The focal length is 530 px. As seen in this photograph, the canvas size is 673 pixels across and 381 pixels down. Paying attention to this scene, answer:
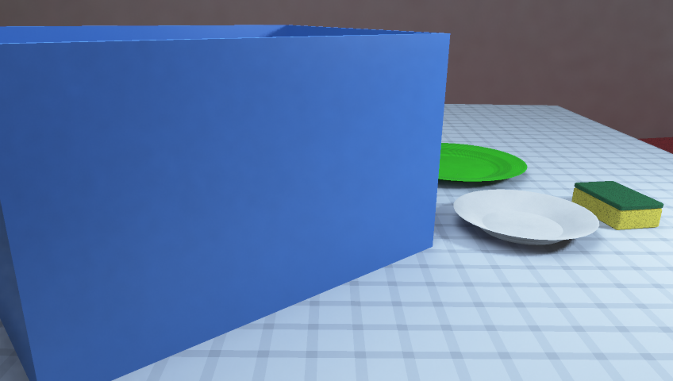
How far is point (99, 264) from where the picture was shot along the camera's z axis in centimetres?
32.9

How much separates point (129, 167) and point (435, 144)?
0.990 feet

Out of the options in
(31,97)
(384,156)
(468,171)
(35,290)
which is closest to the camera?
(31,97)

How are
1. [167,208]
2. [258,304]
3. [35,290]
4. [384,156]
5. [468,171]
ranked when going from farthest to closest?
[468,171] > [384,156] > [258,304] > [167,208] > [35,290]

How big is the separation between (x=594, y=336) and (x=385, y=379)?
17.7cm

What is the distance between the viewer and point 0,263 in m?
0.343

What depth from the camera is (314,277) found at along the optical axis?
0.458 metres

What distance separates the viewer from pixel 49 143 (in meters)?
0.292

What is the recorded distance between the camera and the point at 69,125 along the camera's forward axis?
29.6 centimetres

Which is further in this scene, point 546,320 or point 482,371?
point 546,320

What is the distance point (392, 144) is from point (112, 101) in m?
0.251

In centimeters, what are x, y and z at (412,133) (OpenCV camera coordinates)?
(7.1, -5.3, 49.5)

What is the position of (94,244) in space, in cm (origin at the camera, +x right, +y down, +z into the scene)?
(-14.9, 3.3, 32.3)

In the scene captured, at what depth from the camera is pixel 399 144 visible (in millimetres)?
487

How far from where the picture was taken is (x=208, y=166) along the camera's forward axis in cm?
36.1

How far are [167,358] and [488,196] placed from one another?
17.65 inches

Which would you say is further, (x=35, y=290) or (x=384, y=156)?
(x=384, y=156)

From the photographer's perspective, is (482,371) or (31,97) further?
(482,371)

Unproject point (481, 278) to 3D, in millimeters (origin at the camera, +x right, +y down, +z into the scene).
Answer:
(138, 83, 500)

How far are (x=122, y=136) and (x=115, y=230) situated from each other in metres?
0.060

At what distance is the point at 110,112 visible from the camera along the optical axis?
30.9 cm

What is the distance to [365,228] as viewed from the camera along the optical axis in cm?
48.6

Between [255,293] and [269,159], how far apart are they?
10.9 centimetres
